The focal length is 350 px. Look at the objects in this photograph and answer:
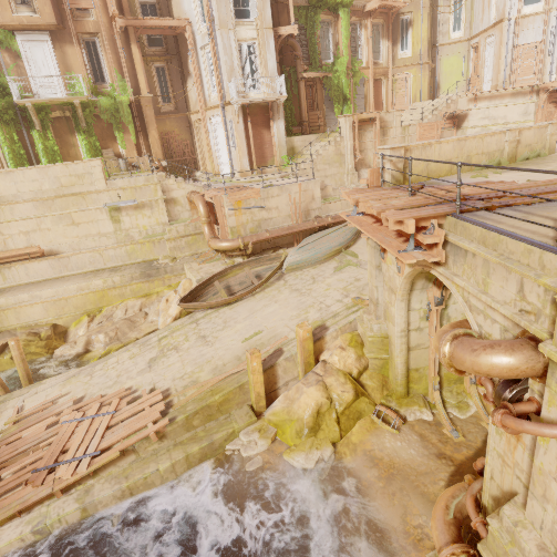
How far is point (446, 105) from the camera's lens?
25.3 m

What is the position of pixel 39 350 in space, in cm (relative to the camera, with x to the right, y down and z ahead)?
(-1103, 327, 1671)

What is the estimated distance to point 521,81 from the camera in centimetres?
2479

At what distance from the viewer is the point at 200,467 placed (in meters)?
10.6

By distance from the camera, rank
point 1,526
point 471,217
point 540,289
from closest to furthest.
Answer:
point 540,289 → point 471,217 → point 1,526

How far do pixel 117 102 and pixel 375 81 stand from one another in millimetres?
20372

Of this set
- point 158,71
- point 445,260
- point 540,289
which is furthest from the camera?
point 158,71

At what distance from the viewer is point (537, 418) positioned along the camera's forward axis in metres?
5.13

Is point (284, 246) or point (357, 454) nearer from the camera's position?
point (357, 454)

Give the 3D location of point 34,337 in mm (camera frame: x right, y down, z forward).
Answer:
(-11304, 2667, 16776)

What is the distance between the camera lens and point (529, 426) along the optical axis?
4.44m

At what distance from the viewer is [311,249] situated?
16.8 m

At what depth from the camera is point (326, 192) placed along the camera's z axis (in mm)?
19529

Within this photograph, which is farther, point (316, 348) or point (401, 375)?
point (316, 348)

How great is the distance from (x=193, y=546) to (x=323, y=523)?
10.7 ft

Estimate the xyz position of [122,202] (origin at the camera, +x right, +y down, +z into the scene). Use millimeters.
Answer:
(-8133, -4045, 18405)

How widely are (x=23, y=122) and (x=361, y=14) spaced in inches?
968

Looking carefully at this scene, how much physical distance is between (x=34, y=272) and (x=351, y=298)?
16.3 metres

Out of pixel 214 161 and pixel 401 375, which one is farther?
pixel 214 161

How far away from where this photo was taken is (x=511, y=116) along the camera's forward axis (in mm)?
24154

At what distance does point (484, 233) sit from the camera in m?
5.73

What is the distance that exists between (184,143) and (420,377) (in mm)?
22657

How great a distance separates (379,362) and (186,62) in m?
23.3
